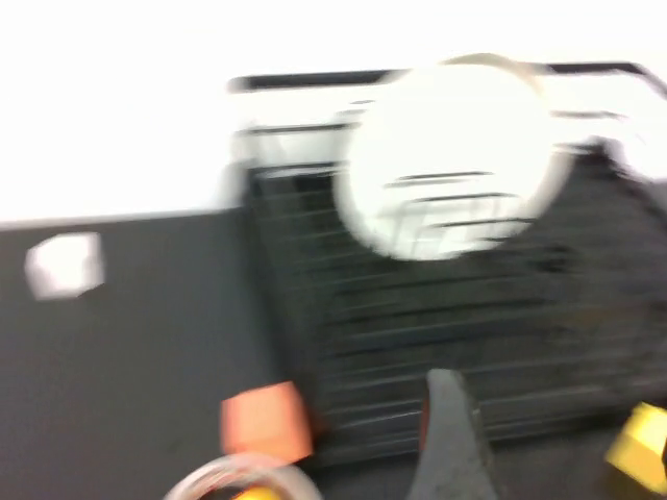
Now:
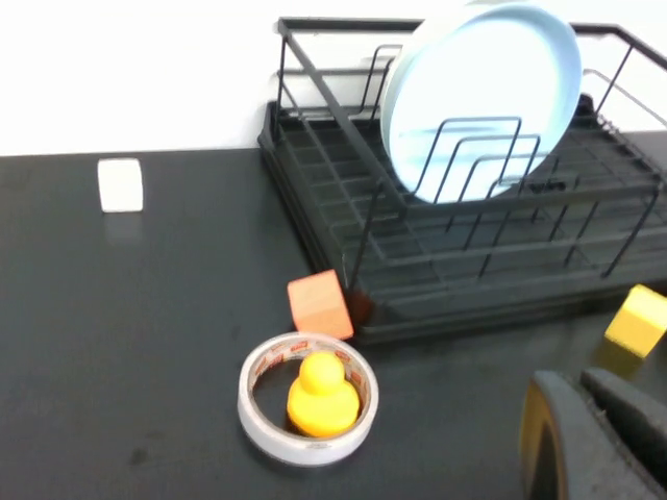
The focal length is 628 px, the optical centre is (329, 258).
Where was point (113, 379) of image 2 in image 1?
out of view
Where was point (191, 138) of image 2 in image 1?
[163, 205]
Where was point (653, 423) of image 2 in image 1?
on the gripper
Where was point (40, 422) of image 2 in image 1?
out of view
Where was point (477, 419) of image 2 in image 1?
out of view
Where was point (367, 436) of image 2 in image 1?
out of view
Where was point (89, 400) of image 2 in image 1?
out of view
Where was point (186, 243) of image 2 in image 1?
[132, 336]
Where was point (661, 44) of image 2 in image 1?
out of view
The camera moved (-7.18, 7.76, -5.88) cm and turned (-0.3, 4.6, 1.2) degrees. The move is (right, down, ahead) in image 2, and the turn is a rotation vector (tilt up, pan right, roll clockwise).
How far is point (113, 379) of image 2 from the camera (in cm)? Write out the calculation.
In image 1: out of view, so can't triangulate
Estimated depth ≈ 43.7 cm
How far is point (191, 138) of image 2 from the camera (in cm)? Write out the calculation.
In image 1: (163, 205)
Lens distortion: small
Corrected for the turn = (163, 205) rotated by (0.3, -4.6, -1.2) degrees = (107, 204)
Parallax in x = 107 − 191 = -84 px
Pixels from centre = 107 − 329 = -222 px
Depth = (focal length × move right − pixels from centre × move ahead) / parallax = (628 × (-7.18) − (-222) × (-5.88)) / (-84) = (-4509.04 − 1305.36) / (-84) = -5814.4 / (-84) = 69.2 cm
